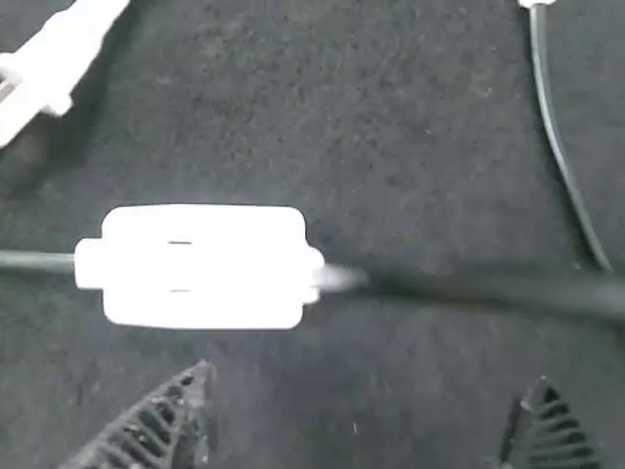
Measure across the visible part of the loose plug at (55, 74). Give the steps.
Real span ~ 1.6 cm
Edge pixels: (30, 39), (71, 97)
Apparent span = sqrt((71 - 30)**2 + (97 - 39)**2) = 71 px
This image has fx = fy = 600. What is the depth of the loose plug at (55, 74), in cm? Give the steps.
Distance from the camera = focal length * real span / apparent span = 600 * 1.6 / 71 = 13.5 cm
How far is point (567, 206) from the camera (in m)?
0.175
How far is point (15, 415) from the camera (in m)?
0.163
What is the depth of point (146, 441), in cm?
10.2
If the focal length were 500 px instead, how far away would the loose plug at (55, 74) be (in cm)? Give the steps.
Distance from the camera = focal length * real span / apparent span = 500 * 1.6 / 71 = 11.3 cm
